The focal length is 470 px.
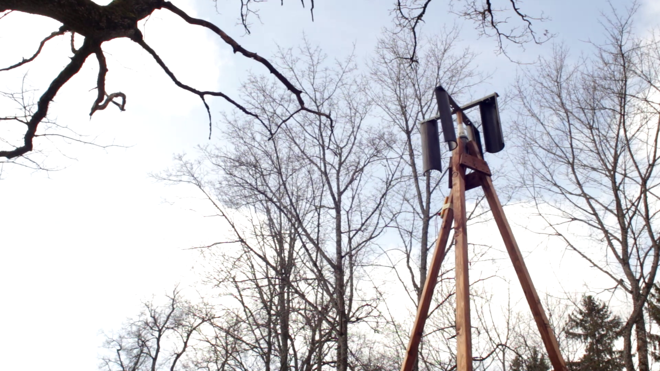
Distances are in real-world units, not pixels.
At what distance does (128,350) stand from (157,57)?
2607 centimetres

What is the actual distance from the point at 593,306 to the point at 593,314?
1733mm

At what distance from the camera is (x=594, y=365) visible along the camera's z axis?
1669cm

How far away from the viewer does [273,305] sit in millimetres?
8688

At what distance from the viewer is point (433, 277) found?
298 cm

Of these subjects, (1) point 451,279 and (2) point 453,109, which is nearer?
(2) point 453,109

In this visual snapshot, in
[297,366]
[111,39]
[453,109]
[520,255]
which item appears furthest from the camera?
[297,366]

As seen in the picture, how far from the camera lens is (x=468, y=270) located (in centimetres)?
277

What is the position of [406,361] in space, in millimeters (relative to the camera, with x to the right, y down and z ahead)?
(479, 1101, 2957)

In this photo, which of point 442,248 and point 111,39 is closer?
point 111,39

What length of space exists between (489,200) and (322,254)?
550 centimetres

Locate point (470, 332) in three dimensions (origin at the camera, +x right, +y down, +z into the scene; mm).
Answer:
(778, 813, 2617)

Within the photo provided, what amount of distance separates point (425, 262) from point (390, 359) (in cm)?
237

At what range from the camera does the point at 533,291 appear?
9.62 ft

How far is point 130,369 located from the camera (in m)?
24.6

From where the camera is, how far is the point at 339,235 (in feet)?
29.5

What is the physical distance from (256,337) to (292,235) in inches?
101

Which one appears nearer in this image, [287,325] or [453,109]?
[453,109]

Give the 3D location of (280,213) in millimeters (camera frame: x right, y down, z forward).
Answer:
(-1023, 574, 9797)

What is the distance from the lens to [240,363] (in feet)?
36.0

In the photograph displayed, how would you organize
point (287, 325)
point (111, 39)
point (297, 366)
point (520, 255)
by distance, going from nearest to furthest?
point (111, 39), point (520, 255), point (287, 325), point (297, 366)

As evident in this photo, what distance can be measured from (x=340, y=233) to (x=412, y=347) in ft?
19.8

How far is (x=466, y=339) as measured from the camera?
2.57 m
